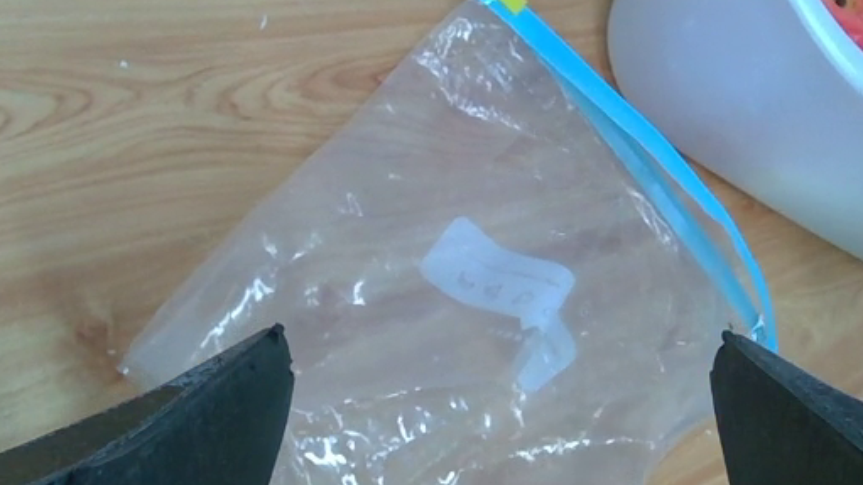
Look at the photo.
I want to know how far the point at (855,2) is from the camera. 388 millimetres
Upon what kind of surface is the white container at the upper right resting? On a wood-grain surface
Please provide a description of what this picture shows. A clear plastic bag with a blue closure strip lies on a wood-grain surface beside a white container, with two dark gripper fingers visible at the lower edges.
What distance separates the zipper at (632,159) from the camera? 419 millimetres
Which way is the zipper at (632,159) from the fingertips, left or right, and how far? right 72 millimetres
Fingertips to the bag at (455,337): how far? 201 millimetres
